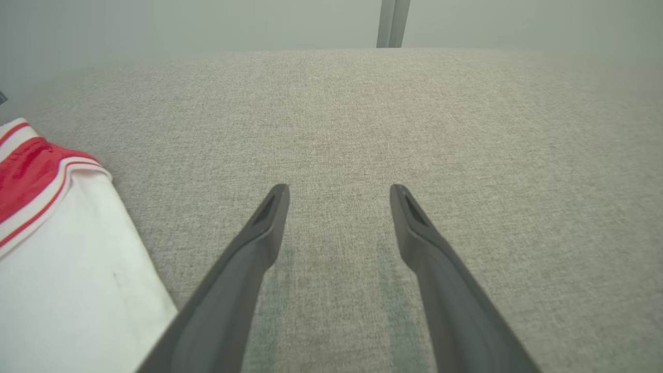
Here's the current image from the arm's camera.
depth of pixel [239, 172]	15.3 cm.
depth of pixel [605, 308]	10.7 cm.
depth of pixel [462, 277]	6.7 cm.
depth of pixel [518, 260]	12.0 cm.
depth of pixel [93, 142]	17.2 cm.
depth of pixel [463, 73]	24.7 cm.
